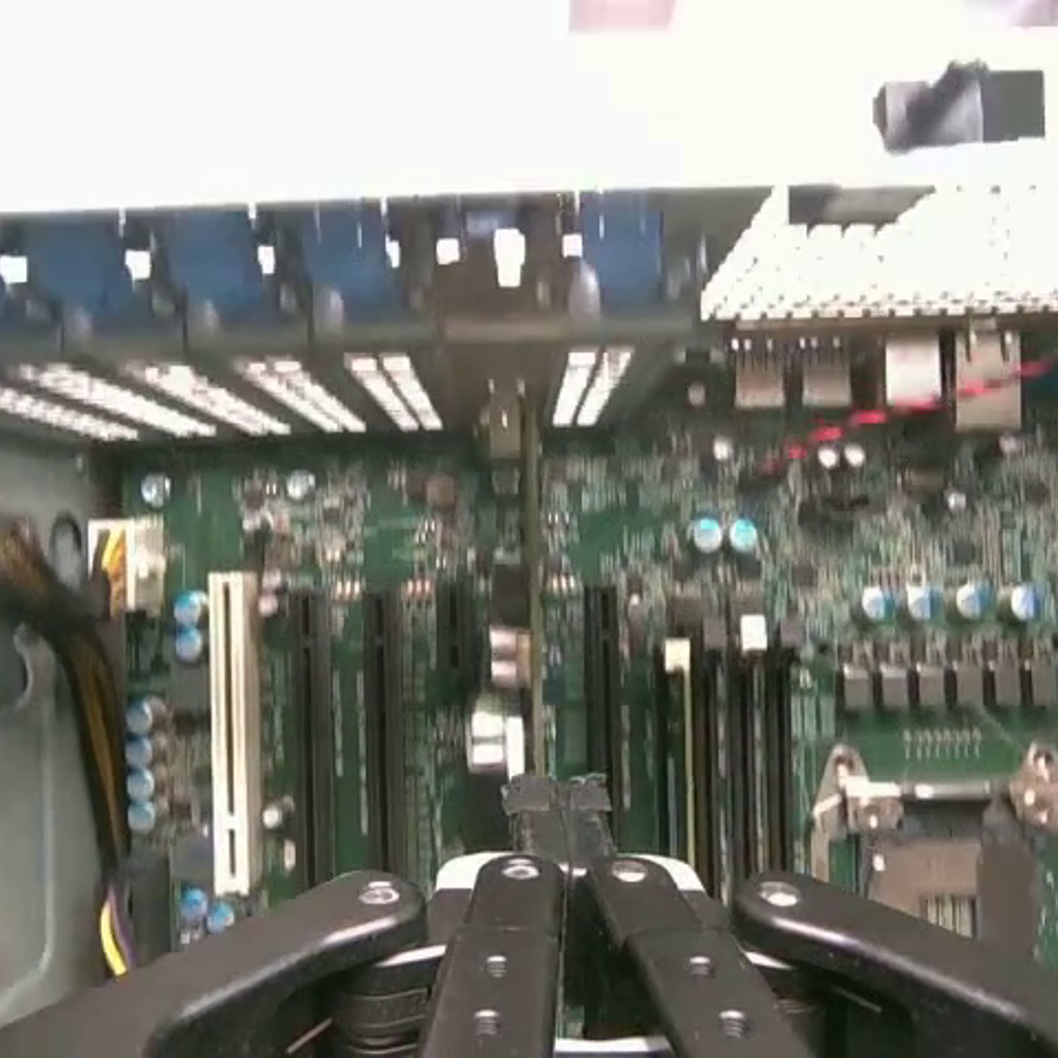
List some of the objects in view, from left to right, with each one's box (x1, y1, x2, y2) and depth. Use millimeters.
1. blue capacitor: [126, 694, 168, 736], 239 mm
2. blue capacitor: [126, 767, 159, 802], 238 mm
3. blue capacitor: [126, 736, 156, 769], 239 mm
4. blue capacitor: [128, 800, 159, 835], 238 mm
5. blue capacitor: [172, 591, 207, 626], 240 mm
6. blue capacitor: [174, 626, 205, 666], 239 mm
7. blue capacitor: [179, 886, 209, 926], 240 mm
8. blue capacitor: [205, 902, 236, 935], 239 mm
9. white expansion slot: [207, 573, 262, 895], 234 mm
10. black memory module slot: [289, 591, 337, 884], 241 mm
11. black memory module slot: [361, 591, 408, 875], 243 mm
12. black memory module slot: [582, 586, 626, 818], 239 mm
13. blue capacitor: [690, 518, 723, 555], 237 mm
14. blue capacitor: [727, 518, 760, 555], 238 mm
15. blue capacitor: [857, 586, 895, 624], 237 mm
16. blue capacitor: [906, 584, 941, 624], 237 mm
17. blue capacitor: [954, 582, 992, 622], 236 mm
18. blue capacitor: [1003, 584, 1043, 624], 236 mm

